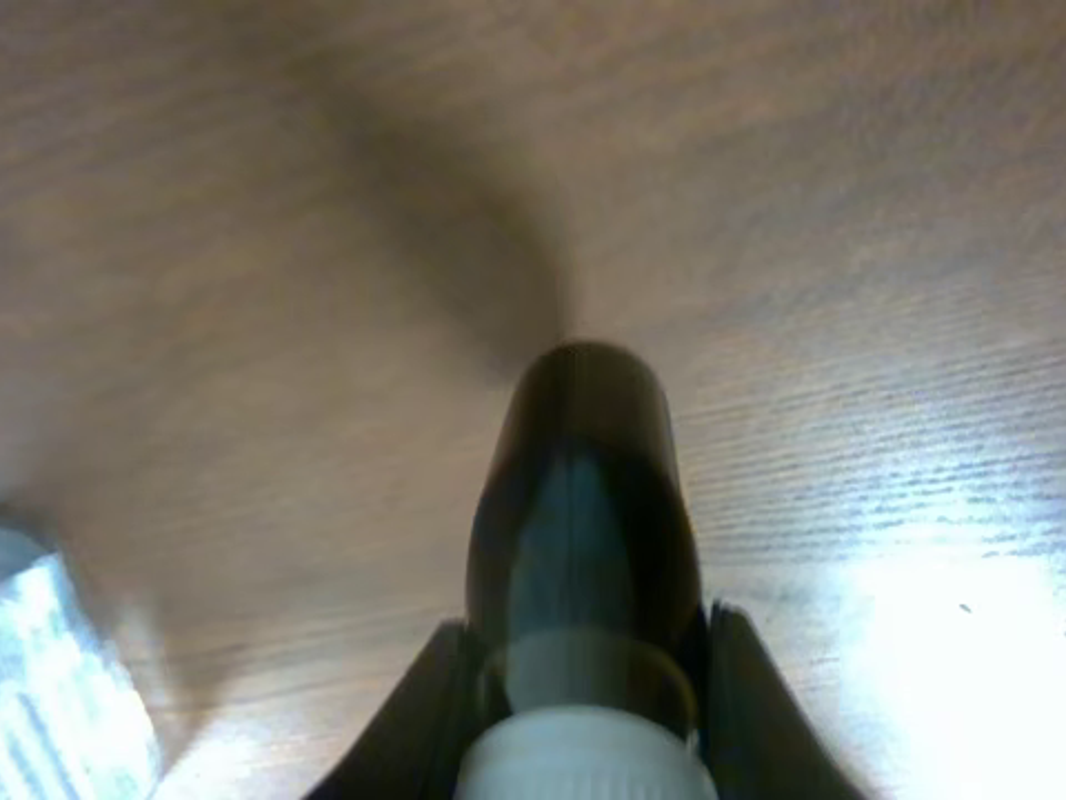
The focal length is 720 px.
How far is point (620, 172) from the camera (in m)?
0.18
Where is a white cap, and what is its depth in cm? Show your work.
Pixel: (571, 752)
Opposite edges: (467, 753), (689, 753)
Size in the image = 689 − 467 = 222 px
Actual size ≈ 2.0 cm
Distance = focal length × actual size ÷ size in the image = 720 × 2.0 ÷ 222 = 6.5 cm
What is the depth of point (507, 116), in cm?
17.7
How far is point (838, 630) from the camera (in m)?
0.21
